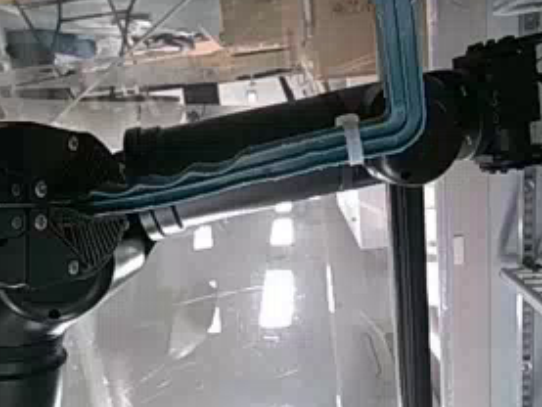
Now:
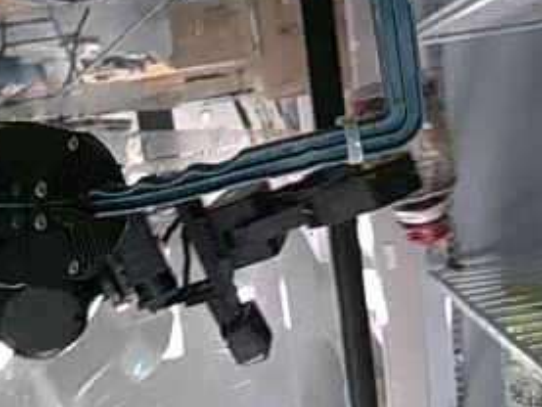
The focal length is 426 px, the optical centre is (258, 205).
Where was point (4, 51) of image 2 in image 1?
[60, 27]
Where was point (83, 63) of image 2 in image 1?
[133, 40]
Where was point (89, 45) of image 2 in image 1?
[140, 22]
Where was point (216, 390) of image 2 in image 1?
[261, 377]
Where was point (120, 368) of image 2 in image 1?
[164, 348]
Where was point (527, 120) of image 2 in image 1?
out of view
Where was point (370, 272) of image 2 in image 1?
[433, 266]
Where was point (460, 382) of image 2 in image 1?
[527, 390]
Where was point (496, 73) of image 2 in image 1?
out of view
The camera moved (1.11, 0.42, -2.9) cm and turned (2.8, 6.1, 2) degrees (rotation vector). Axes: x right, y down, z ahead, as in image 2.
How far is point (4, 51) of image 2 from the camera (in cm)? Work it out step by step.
In image 1: (60, 27)
Lens distortion: small
With the camera's turn undone = (60, 27) rotated by (-2.8, -6.1, -2) degrees = (0, 50)
Disparity in x = 0 − 4 = -4 px, too small to triangulate
Estimated depth ≈ 51.9 cm
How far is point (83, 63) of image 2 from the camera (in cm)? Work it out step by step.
In image 1: (133, 40)
Lens distortion: small
With the camera's turn undone = (133, 40) rotated by (-2.8, -6.1, -2) degrees = (79, 63)
Disparity in x = 79 − 83 = -4 px, too small to triangulate
Estimated depth ≈ 52.5 cm
